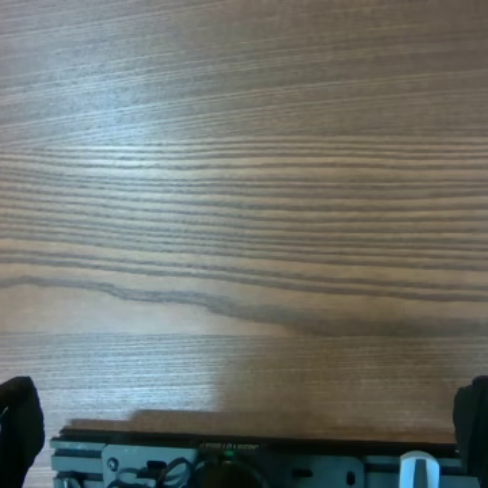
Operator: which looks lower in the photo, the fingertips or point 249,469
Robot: Point 249,469
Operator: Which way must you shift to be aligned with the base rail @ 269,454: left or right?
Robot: Right
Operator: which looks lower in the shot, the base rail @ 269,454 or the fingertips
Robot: The base rail @ 269,454
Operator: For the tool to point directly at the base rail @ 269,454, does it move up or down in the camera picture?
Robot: Down
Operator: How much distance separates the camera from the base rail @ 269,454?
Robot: 32.2 cm
